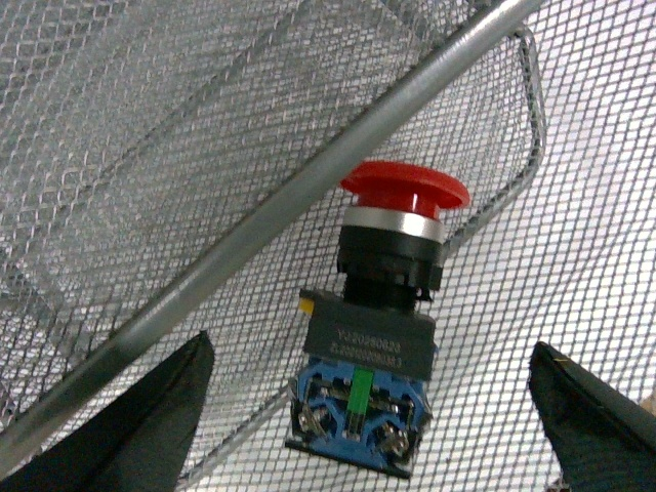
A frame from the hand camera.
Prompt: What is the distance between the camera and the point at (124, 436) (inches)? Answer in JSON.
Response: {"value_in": 2.7}

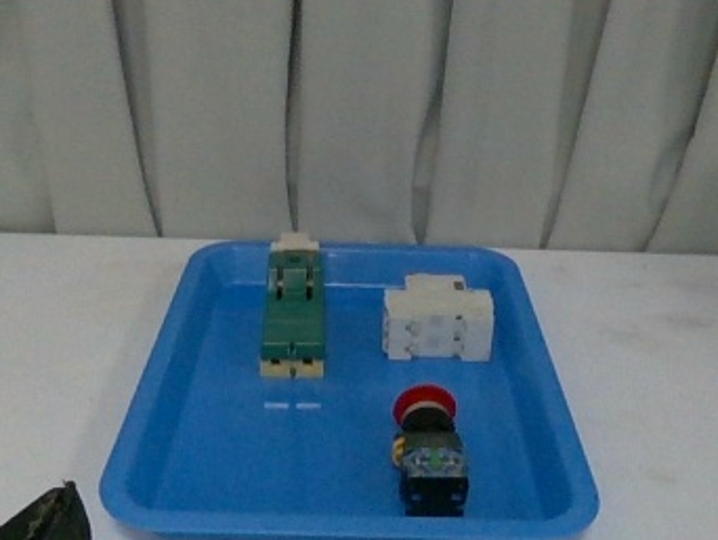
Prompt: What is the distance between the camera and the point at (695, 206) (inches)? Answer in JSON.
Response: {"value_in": 29.0}

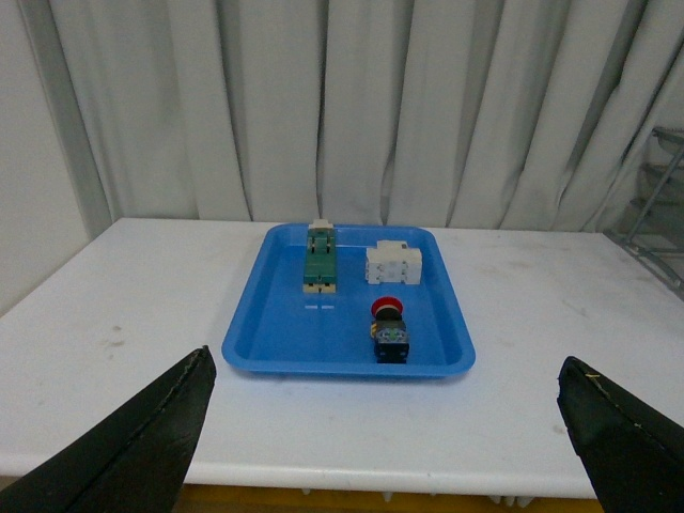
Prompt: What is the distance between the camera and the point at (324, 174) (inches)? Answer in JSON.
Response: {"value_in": 28.2}

